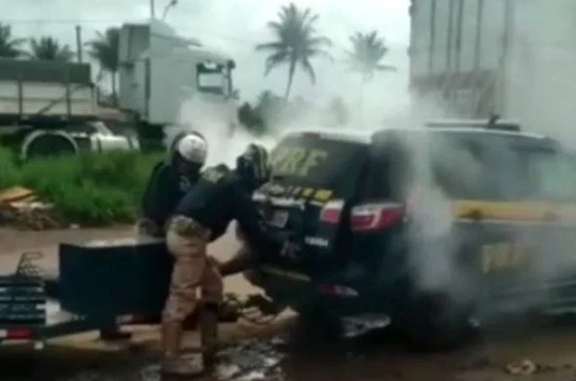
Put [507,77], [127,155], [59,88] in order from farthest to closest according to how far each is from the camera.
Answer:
[59,88] > [127,155] > [507,77]

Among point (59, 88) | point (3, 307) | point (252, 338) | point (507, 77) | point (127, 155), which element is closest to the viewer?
point (3, 307)

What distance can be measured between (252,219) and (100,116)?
17.8m

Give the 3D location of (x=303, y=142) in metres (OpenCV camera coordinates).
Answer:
(0.12, -0.36, 8.66)

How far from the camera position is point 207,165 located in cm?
877

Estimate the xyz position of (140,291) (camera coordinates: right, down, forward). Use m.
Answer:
(-0.99, 0.68, 7.77)

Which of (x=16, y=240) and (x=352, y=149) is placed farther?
(x=16, y=240)

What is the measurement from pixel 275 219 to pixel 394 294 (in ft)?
3.39

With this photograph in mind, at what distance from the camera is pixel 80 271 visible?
758 centimetres

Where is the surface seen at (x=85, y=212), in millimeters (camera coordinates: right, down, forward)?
(-3004, 328, 17201)

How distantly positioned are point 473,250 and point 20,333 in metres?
3.29

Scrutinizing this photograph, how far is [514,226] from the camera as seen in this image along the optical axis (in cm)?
874

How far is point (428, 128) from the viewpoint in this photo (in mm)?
8641

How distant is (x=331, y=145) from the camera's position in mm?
8414

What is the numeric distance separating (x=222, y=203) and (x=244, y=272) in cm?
119

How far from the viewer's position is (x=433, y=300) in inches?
328

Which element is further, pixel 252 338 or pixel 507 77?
pixel 507 77

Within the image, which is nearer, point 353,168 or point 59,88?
point 353,168

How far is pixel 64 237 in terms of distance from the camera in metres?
16.0

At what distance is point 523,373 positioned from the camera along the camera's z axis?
8024 millimetres

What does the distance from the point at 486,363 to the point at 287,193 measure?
1878mm

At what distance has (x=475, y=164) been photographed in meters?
8.73

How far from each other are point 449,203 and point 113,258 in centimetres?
247
